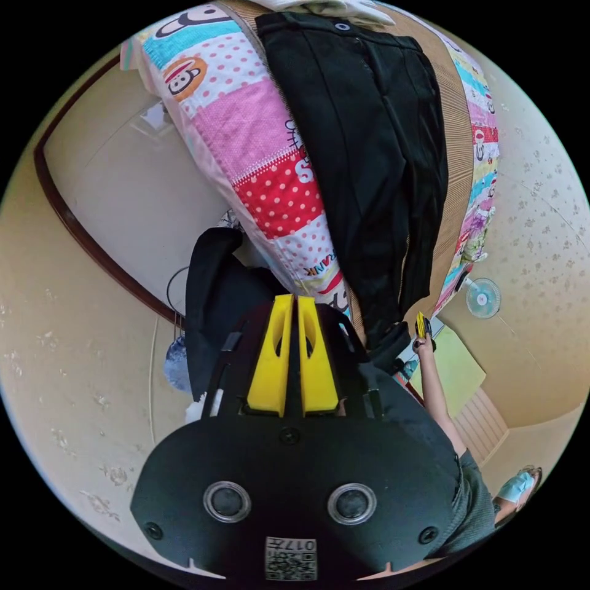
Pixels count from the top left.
How far off is the spot at pixel (396, 158) from whoever took this picture? No need to be exact. Approximately 253 mm.
Say the depth of the black pants at (362, 153). No need to be exact. Close to 247 mm.
How far away from the viewer does the spot at pixel (268, 186) sit? No need to be exact. About 250 mm.
So how far away from us is the spot at pixel (383, 200) in this picture? No need to be exact. Approximately 328 mm.
